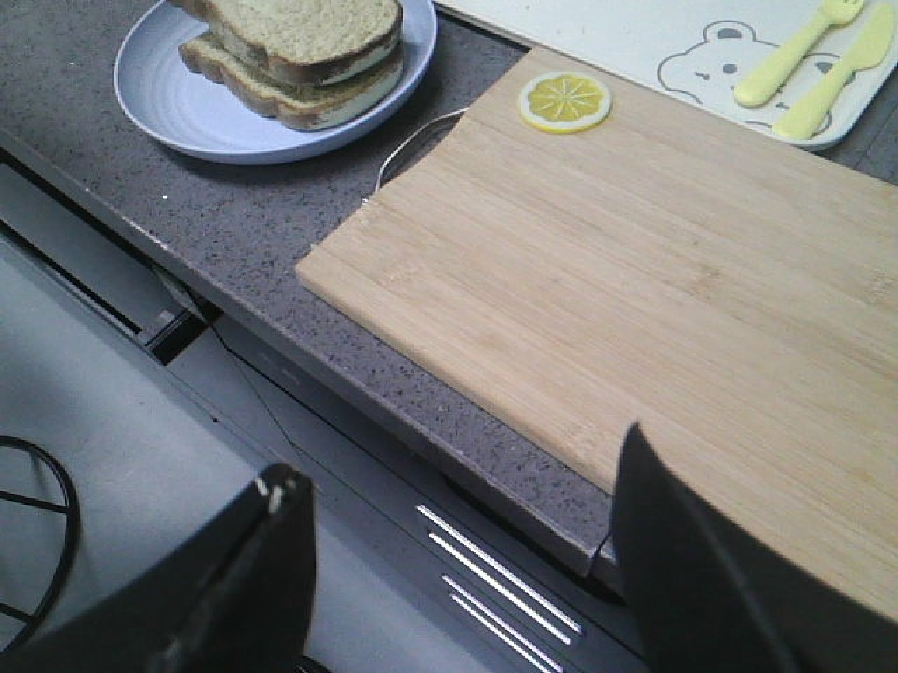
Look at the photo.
Prompt: Judging by the camera image, is 'the gripper is not to the right of the bread at (310, 108)' true or false?
Response: False.

Prompt: Swinging the camera right or left would put the bread at (310, 108) farther from the centre of view. Which is it?
Response: Right.

Prompt: Which half of the frame is the better place to drop a tool that must not touch the part of the plate at (191, 112), right or left?
Response: Right.

